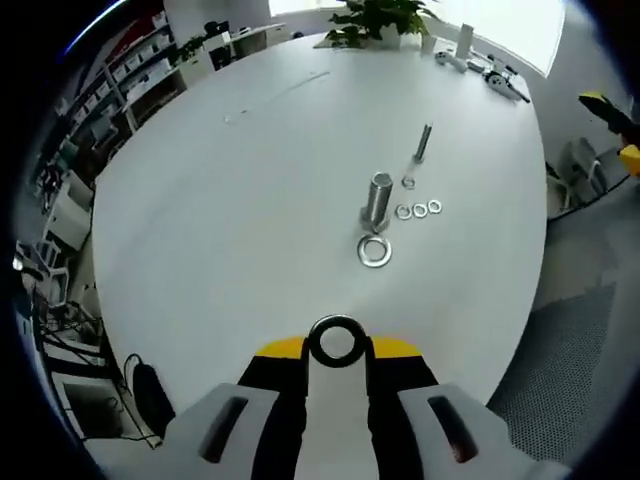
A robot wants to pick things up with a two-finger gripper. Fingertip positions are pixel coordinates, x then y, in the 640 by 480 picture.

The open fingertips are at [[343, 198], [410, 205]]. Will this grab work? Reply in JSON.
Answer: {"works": true}

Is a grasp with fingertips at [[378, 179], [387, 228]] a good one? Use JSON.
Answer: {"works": true}

